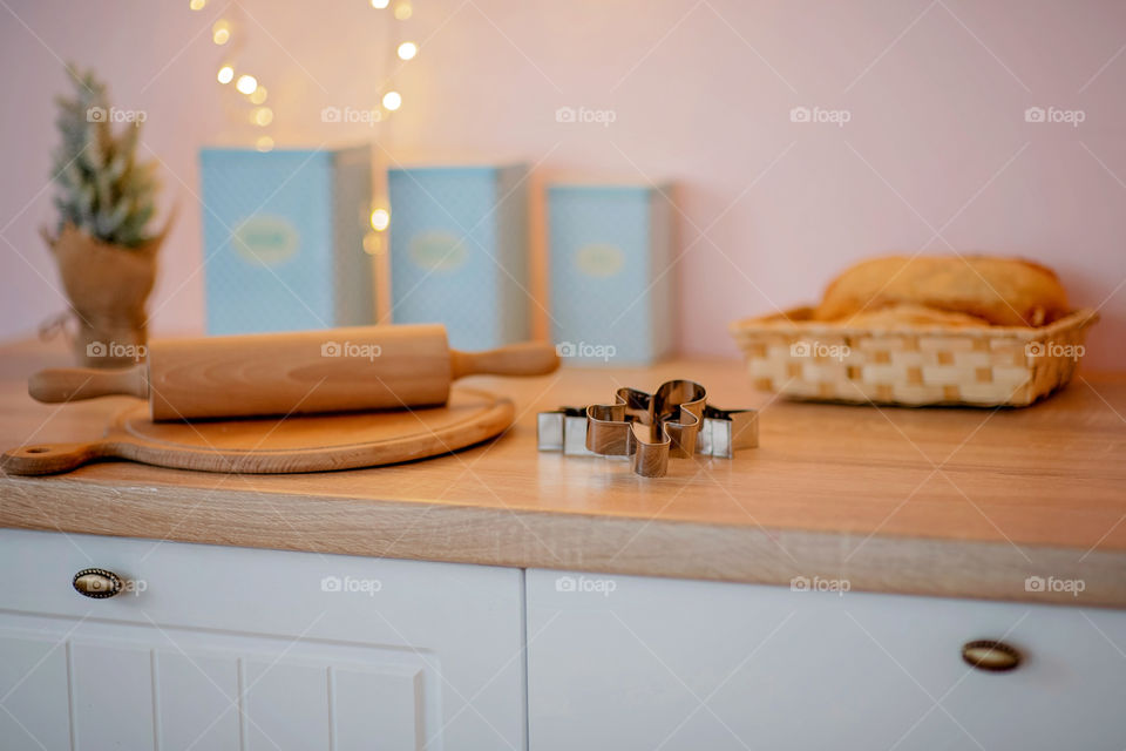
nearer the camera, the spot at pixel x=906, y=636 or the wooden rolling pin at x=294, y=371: spot at pixel x=906, y=636
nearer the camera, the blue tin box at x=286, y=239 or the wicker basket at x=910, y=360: wicker basket
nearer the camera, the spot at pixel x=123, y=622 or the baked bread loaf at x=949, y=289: spot at pixel x=123, y=622
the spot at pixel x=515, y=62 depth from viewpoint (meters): 1.724
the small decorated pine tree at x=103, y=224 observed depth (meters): 1.660
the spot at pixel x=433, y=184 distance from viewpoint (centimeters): 166.9
